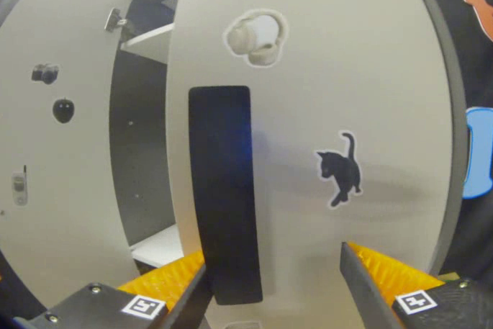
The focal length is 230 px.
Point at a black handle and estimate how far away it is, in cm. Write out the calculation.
Location: (222, 191)
Opposite edges: (193, 197), (254, 193)
Size in pixels = √((254 − 193)² + (197 − 193)²) = 61 px
Real size ≈ 3.0 cm
Distance = focal length × real size / size in pixels = 230 × 3.0 / 61 = 11.3 cm
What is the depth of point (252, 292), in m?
0.113
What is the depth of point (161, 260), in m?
0.331
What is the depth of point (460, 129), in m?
0.170
